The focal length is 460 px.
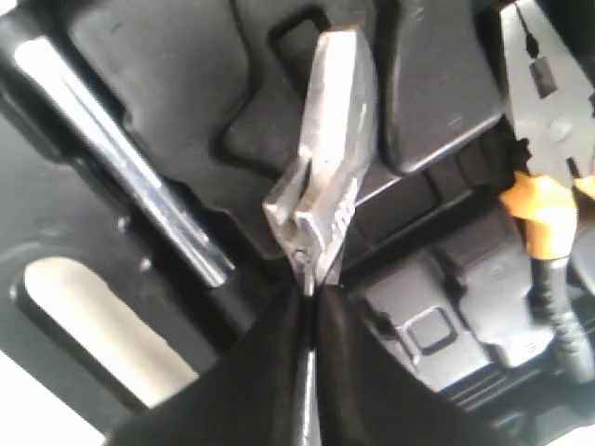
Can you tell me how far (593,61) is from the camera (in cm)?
13.3

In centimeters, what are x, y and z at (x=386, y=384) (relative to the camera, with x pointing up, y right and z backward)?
(-2.8, 1.4, -7.2)

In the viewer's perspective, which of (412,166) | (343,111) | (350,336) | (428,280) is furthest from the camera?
(428,280)

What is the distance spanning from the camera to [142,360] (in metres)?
0.148

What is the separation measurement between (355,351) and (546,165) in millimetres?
100

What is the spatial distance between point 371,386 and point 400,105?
0.077 metres

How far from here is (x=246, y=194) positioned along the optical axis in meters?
0.130

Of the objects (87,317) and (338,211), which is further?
(87,317)

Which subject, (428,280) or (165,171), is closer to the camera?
(165,171)

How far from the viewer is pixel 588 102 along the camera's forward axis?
139 mm

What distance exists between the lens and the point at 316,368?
0.311 ft

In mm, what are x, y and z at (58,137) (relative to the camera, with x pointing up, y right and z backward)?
(16, -59, -115)

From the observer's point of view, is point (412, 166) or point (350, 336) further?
point (412, 166)

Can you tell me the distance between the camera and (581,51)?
13.1 cm

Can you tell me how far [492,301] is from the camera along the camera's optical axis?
0.151 m

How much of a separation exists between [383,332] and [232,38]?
10.2 centimetres

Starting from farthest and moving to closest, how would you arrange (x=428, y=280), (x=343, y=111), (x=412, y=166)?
1. (x=428, y=280)
2. (x=412, y=166)
3. (x=343, y=111)

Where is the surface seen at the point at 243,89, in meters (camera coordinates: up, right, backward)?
(0.030, -0.014, -0.119)

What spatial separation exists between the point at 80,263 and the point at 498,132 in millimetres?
133

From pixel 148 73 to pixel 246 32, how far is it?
0.027 m

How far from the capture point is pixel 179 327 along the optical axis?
5.35 inches

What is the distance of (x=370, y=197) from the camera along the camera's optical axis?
143 mm

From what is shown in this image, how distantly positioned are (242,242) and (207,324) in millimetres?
27
